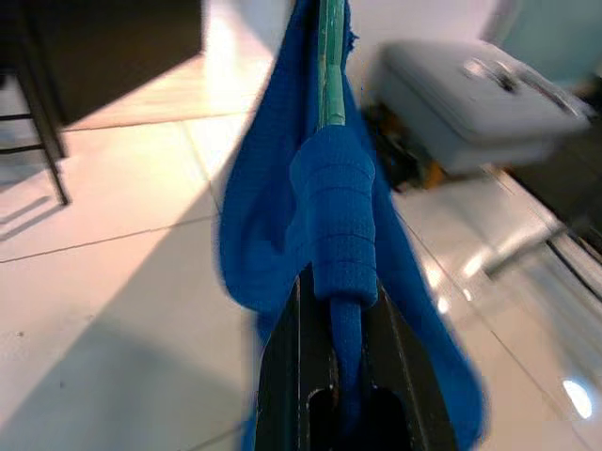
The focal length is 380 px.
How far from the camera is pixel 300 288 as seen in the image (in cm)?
8.0

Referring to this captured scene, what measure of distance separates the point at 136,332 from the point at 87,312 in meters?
0.110

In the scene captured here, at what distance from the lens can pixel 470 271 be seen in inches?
42.62

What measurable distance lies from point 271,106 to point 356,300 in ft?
0.339

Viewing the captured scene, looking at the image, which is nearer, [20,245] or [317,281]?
[317,281]

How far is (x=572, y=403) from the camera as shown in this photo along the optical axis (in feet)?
2.858

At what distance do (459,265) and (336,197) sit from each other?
1110mm

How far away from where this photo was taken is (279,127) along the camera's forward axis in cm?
15.6

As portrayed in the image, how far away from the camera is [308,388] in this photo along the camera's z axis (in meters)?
0.063

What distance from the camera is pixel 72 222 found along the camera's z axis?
891mm

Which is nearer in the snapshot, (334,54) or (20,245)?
(334,54)

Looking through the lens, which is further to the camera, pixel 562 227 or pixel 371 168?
pixel 562 227

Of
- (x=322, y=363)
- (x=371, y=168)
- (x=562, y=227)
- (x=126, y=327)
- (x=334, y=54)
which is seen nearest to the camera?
(x=322, y=363)

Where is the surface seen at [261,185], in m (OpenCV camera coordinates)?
(-0.017, -0.015, 0.163)

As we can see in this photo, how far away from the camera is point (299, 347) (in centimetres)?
6.9

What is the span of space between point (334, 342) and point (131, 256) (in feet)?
2.934

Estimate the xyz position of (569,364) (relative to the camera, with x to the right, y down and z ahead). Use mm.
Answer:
(669, 358, 940)

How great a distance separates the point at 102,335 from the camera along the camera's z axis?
76.1cm

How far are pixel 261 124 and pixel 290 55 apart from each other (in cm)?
2.9

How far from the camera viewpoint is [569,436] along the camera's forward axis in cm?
82.1

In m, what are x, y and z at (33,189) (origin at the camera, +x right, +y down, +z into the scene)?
(-0.659, -0.077, 0.925)

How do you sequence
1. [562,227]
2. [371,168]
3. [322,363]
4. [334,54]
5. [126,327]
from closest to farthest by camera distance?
[322,363] < [371,168] < [334,54] < [126,327] < [562,227]
